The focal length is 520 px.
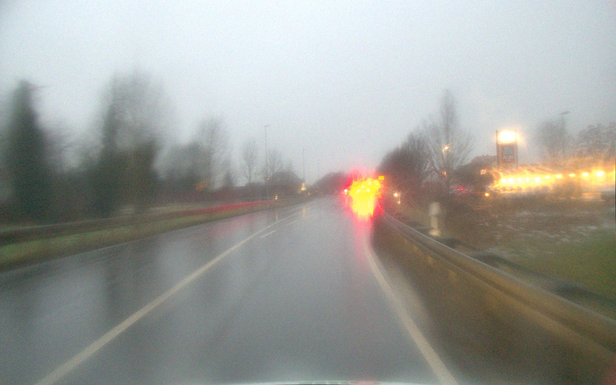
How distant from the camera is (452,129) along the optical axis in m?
24.2

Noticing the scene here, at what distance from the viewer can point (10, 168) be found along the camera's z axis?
52413 millimetres

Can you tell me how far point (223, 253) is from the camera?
12.3 meters

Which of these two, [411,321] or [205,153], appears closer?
[411,321]

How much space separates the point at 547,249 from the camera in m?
17.2

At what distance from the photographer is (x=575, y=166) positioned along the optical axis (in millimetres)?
46720

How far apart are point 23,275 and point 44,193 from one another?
4948 cm

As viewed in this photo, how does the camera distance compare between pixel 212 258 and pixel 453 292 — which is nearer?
pixel 453 292

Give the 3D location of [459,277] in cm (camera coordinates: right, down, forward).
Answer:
(253, 145, 896)

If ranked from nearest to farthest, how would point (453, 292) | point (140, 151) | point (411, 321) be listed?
point (411, 321) < point (453, 292) < point (140, 151)

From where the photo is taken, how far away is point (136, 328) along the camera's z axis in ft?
19.3

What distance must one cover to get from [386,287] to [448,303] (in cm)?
116

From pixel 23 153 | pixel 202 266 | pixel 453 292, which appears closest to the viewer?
pixel 453 292

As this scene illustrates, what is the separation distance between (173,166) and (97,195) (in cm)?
3665

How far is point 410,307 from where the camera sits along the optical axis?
6861mm

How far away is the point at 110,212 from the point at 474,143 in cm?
4879

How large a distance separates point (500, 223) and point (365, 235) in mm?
10619

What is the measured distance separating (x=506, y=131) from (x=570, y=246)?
4801cm

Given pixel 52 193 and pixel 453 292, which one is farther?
pixel 52 193

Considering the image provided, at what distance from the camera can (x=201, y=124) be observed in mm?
41852

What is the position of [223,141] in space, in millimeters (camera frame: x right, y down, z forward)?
(-7190, -3649, 41362)

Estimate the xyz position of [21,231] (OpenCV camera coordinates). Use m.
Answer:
(-6.20, 0.85, 11.03)

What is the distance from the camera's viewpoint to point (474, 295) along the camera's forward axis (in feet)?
26.0
